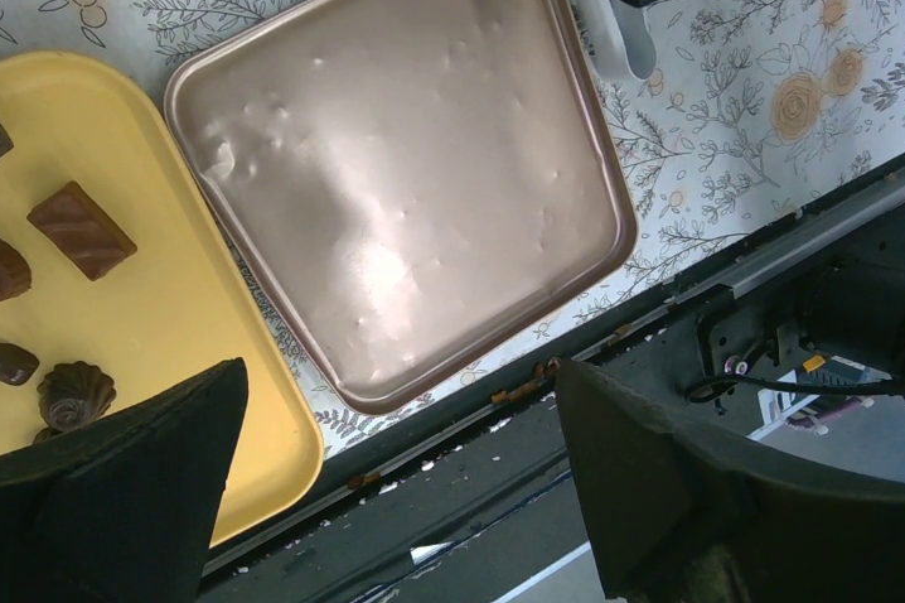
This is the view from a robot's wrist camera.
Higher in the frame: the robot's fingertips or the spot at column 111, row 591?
the robot's fingertips
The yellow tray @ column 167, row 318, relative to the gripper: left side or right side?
left
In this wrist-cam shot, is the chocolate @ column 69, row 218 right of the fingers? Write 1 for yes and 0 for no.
0
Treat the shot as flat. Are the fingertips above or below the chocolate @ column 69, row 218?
below
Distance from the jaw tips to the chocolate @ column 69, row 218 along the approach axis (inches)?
3.0 in
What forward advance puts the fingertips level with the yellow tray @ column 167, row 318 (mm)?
69 mm
